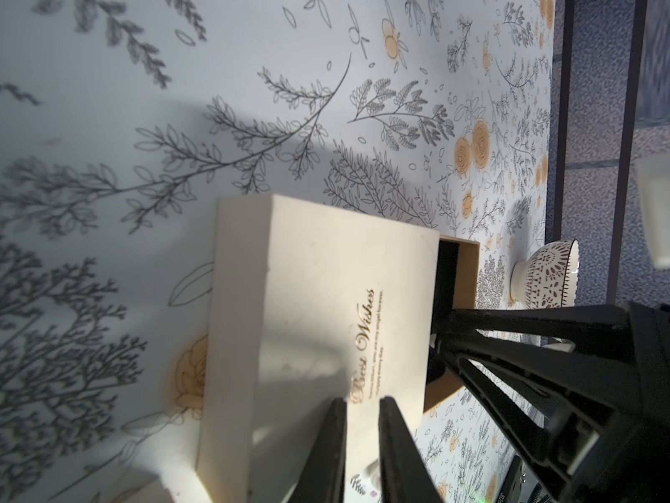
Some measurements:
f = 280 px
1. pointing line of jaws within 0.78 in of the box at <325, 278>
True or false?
False.
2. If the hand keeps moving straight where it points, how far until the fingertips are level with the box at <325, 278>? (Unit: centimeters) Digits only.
1.0
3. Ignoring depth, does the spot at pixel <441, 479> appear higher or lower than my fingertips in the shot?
Lower.
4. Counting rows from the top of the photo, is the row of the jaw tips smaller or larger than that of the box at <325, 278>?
Larger.
